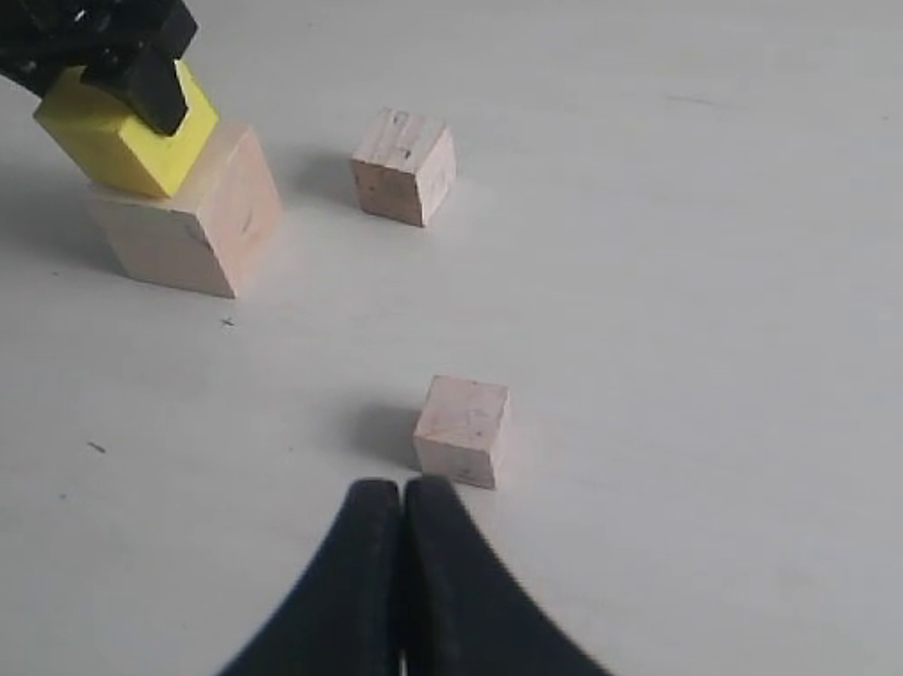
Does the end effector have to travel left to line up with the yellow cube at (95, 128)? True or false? True
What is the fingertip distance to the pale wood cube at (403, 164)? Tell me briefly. The pale wood cube at (403, 164) sits 17.1 inches from the gripper's fingertips.
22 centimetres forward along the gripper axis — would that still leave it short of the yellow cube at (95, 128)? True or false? True
